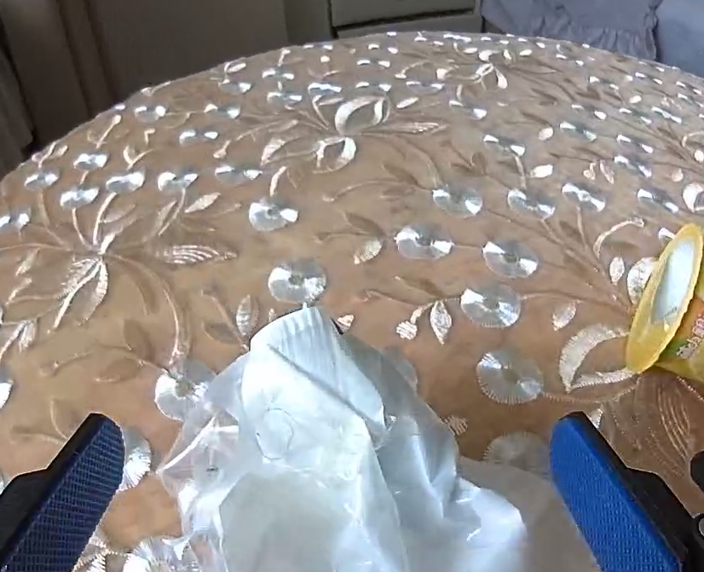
**does the surface at (365,303) sit further than 4 inches away from the lens**
Yes

**Looking at this photo, what's the depth of the surface at (70,416)? Report lengths in inches. No need to be exact. Use a full sentence.**
From the viewpoint of this photo, the surface at (70,416) is 7 inches away.

**What is the depth value of the surface at (316,39)? Report lengths in inches. No need to be exact. Use a full sentence.**
The surface at (316,39) appears at a camera distance of 52 inches.

